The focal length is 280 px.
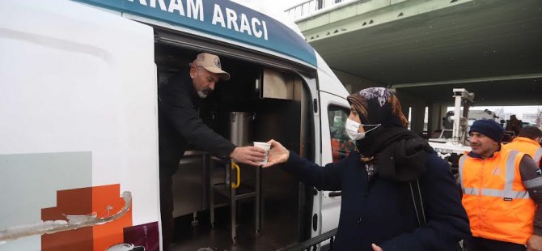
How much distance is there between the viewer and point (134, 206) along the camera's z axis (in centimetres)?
125

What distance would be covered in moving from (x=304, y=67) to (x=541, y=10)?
773 centimetres

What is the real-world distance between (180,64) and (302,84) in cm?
129

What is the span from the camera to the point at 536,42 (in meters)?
8.90

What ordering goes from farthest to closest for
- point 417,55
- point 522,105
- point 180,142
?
point 522,105 → point 417,55 → point 180,142

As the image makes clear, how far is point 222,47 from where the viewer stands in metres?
1.81

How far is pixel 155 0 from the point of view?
1.50 meters

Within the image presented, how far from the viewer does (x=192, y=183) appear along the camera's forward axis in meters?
3.64

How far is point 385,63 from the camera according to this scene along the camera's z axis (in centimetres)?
1266

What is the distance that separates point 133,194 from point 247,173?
231 centimetres

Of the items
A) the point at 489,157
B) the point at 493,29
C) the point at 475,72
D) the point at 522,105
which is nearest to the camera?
the point at 489,157

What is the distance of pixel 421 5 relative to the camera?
7.20m

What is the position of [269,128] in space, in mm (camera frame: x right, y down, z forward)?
(-13, 31, 3059)

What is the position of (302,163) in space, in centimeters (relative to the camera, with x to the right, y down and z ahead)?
(23, 27, 196)

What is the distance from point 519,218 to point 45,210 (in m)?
3.17

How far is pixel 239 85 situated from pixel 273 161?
4.76 ft

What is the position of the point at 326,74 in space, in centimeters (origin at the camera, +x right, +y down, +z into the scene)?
(55, -51, 279)

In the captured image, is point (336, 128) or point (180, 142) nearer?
point (180, 142)

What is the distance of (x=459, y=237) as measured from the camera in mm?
1270

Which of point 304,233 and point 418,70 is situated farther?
point 418,70

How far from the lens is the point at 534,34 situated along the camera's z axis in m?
8.24

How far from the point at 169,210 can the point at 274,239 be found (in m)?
1.44
